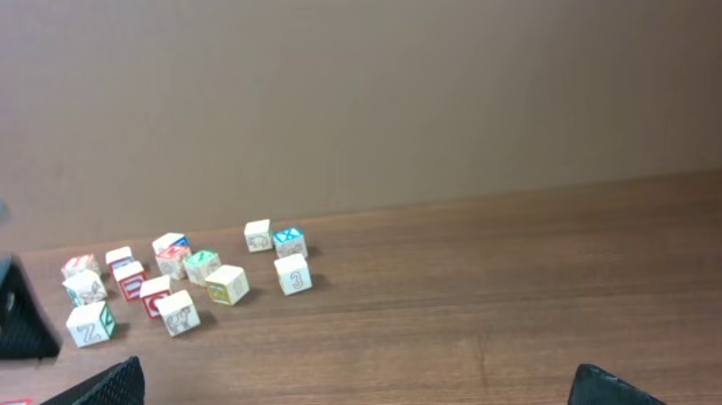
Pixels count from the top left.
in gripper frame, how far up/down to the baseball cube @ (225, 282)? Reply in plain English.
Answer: It's 0.176 m down in the gripper's frame.
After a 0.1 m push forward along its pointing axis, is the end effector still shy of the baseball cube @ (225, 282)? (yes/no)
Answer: yes
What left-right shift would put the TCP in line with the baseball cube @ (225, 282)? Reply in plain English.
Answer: About 0.137 m left, I think.
